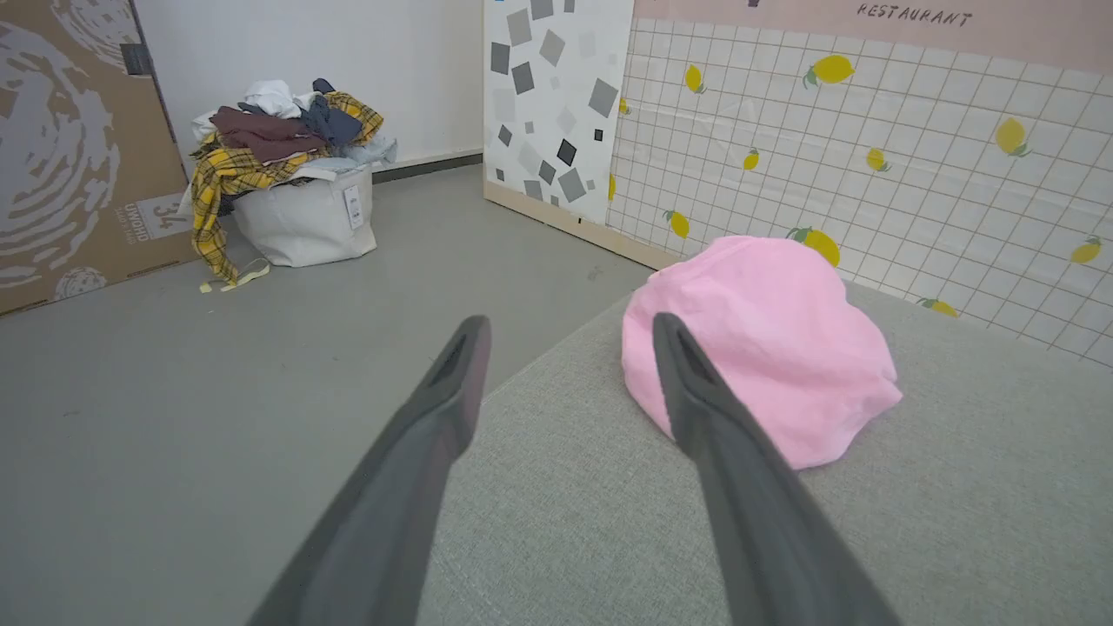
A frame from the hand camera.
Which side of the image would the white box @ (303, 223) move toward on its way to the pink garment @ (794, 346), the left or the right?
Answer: right
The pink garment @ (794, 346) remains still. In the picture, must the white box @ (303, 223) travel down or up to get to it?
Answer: down
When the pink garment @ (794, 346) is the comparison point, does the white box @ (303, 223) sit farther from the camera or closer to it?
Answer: farther
